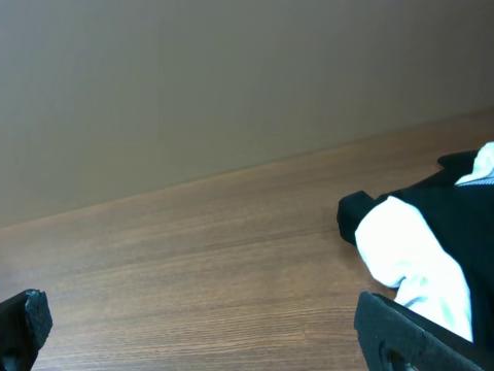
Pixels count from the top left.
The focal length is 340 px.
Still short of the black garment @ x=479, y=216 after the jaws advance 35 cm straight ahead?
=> no
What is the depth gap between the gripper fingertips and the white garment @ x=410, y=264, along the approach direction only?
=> 15.9 cm
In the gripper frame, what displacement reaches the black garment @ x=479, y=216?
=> right: 26.6 cm, then down: 9.1 cm, then forward: 20.8 cm
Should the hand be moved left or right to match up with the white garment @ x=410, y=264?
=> right
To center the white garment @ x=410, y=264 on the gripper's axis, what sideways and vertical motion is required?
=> right: 17.6 cm, then down: 10.9 cm
